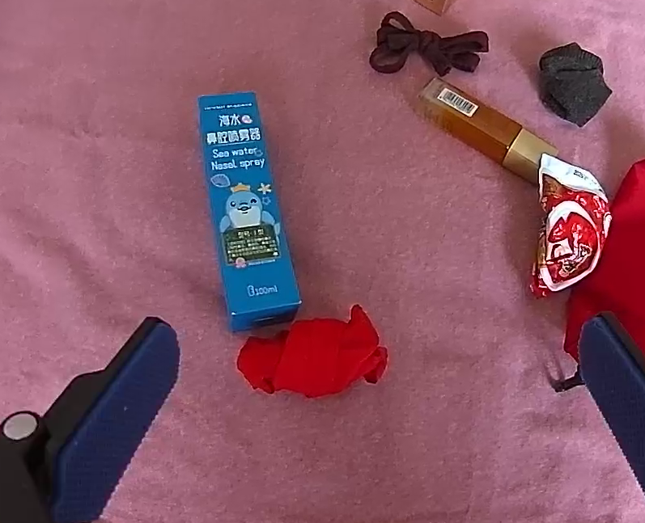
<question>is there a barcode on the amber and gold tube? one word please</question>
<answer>yes</answer>
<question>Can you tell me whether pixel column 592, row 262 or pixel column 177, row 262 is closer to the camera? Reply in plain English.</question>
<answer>The closer one is pixel column 592, row 262.</answer>
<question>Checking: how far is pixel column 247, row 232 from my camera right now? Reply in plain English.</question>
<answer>It's 328 mm away.</answer>
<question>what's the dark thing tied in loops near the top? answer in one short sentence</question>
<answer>it's a dark ribbon or cord tied in a bow.</answer>
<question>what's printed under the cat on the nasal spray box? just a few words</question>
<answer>it's not a cat, it's a blue sea animal, with a dark label under it</answer>
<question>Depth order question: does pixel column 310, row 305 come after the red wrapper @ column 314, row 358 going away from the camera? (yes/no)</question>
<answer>yes</answer>
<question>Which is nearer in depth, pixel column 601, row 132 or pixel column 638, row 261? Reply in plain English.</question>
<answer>It's pixel column 638, row 261.</answer>
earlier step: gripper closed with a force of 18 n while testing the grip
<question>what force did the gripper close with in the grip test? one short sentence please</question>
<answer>the gripper closed with a force of 18 n.</answer>
